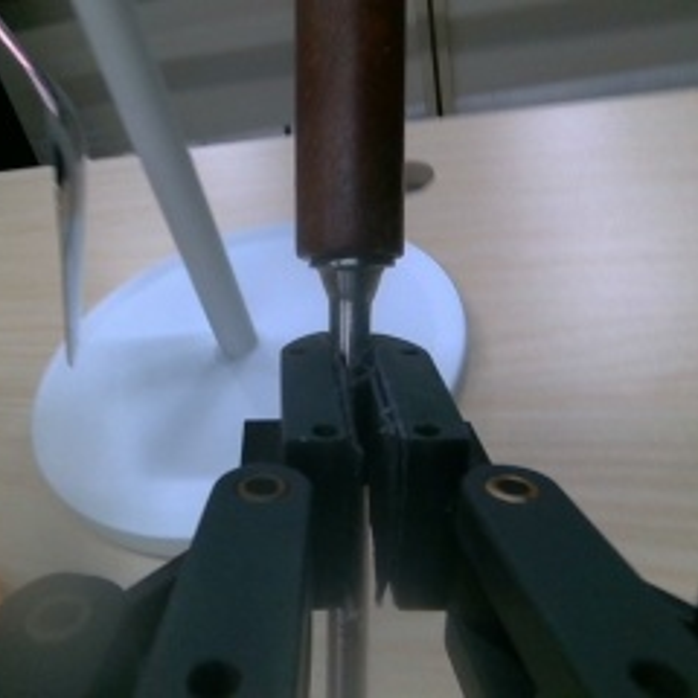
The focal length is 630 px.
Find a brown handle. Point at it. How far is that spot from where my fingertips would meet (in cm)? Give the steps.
Where the fingertips would meet: pixel (342, 384), depth ≈ 11.2 cm
Brown handle: pixel (350, 30), depth ≈ 9.5 cm
Ahead = object depth - fingertip depth = 9.5 - 11.2 = -1.7 cm
Right of the fingertips ≈ 0.0 cm
Down from the fingertips ≈ -5.4 cm
Straight-line distance = √(ahead² + right² + down²) = √((-1.7)² + 0.0² + (-5.4)²) = 5.7 cm
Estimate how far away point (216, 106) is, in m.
1.55
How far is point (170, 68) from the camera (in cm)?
150.9
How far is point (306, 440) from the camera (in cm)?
7.8
